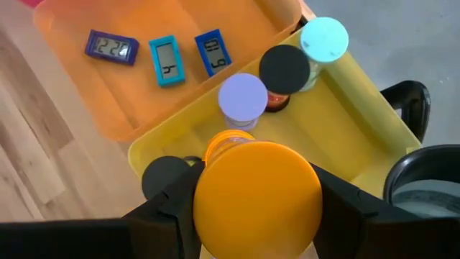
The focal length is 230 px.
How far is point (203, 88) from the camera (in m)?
0.247
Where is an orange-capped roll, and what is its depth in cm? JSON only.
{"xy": [257, 201], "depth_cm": 7.4}
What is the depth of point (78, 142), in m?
0.309
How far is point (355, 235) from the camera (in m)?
0.062
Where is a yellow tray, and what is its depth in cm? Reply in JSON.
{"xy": [339, 124], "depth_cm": 29.9}
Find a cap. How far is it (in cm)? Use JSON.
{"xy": [284, 65], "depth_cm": 20.7}
